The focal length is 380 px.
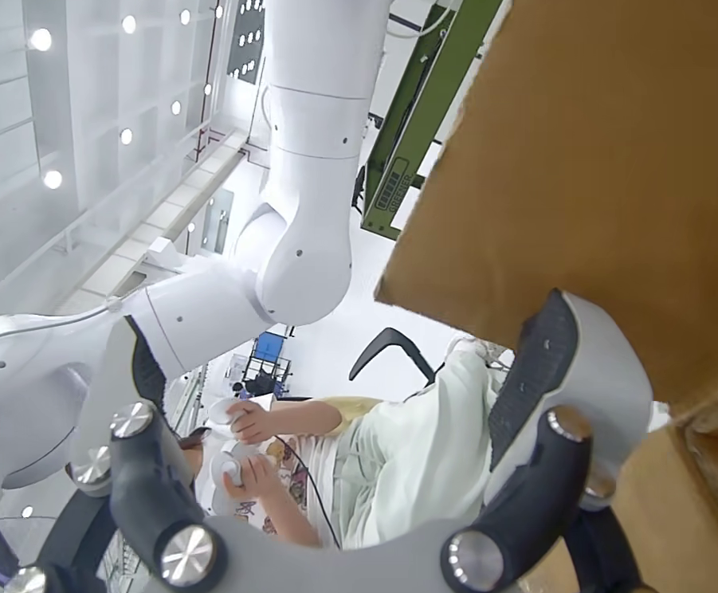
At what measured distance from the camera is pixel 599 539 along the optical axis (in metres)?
0.074

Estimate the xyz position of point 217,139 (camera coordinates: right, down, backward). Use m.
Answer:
(-2.630, -2.869, -6.801)

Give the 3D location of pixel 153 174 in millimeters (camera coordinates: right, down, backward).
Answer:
(-3335, -1952, -5906)

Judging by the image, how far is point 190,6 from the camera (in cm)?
530.9

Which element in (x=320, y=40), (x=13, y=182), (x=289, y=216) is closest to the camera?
(x=320, y=40)

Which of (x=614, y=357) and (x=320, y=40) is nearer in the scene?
(x=614, y=357)

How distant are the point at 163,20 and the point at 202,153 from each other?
2.162 m

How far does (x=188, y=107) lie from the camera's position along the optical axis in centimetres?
615.0

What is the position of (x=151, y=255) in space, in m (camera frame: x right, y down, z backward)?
(-3.298, -0.649, -5.824)

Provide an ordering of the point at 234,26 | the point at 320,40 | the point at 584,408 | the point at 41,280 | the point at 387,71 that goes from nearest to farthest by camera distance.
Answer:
the point at 584,408
the point at 320,40
the point at 387,71
the point at 41,280
the point at 234,26

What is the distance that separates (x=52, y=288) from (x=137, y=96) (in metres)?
2.893

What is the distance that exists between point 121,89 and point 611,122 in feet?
20.906

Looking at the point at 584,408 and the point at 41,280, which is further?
the point at 41,280

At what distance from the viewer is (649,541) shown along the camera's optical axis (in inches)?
4.94

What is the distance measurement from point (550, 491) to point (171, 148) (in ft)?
23.919

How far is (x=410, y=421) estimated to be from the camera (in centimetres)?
69.2

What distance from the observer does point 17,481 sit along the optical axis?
0.906ft

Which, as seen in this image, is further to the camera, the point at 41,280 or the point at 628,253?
the point at 41,280

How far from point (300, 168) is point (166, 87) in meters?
6.695

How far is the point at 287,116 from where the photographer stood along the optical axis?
29.4 centimetres

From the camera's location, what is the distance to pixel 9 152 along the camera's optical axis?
390.8 centimetres

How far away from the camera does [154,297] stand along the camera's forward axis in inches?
13.01
